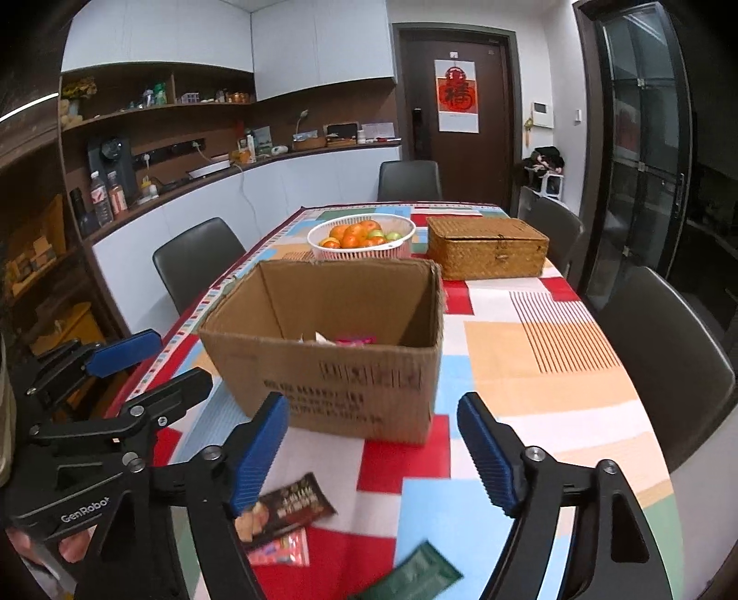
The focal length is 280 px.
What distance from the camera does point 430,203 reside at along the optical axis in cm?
110.7

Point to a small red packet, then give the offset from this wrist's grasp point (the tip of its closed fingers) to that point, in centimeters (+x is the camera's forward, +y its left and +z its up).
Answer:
[281,551], offset (5.9, 8.7, -18.1)

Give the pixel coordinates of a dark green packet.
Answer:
(415, 576)

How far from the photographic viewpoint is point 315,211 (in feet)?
3.787

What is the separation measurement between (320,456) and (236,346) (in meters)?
0.153

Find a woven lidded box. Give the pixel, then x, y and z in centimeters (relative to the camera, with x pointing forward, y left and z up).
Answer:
(486, 246), at (52.6, -22.6, 14.3)

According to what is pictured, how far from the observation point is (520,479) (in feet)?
0.215

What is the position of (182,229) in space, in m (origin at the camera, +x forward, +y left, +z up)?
(1.034, 0.868, 0.404)

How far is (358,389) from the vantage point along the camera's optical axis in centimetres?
23.7

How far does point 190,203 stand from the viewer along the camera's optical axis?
105.8 centimetres

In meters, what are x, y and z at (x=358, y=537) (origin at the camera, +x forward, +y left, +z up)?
(0.211, 0.014, -0.207)

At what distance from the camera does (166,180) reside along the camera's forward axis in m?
1.238

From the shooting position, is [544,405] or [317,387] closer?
[317,387]

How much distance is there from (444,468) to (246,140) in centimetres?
203.6

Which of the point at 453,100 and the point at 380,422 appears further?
the point at 453,100

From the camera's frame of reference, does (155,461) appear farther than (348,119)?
No

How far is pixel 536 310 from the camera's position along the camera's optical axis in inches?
18.46

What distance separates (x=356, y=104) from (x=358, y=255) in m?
1.922

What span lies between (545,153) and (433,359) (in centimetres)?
229.7

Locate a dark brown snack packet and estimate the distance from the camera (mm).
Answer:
(281, 507), 220 mm

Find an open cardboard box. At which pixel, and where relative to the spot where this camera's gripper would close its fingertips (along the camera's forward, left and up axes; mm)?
[332, 350], offset (83, 32, 12)

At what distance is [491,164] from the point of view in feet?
6.680
